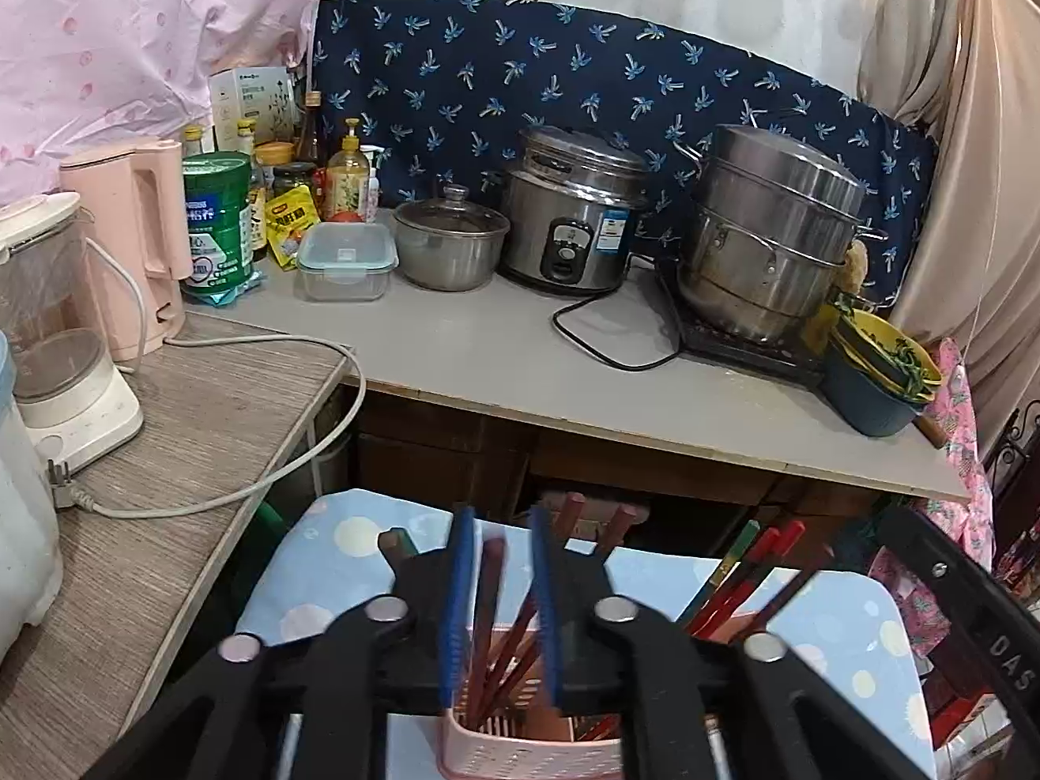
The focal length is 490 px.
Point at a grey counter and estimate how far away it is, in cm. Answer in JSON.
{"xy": [517, 359], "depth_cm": 63.5}
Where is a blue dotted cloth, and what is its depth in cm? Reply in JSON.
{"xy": [343, 564], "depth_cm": 39.0}
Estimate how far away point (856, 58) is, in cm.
73.5
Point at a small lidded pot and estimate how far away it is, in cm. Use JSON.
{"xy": [450, 244], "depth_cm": 71.0}
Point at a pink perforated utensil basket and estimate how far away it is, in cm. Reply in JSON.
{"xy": [529, 750], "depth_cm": 18.5}
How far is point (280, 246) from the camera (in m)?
0.76
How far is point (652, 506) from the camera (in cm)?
114.2
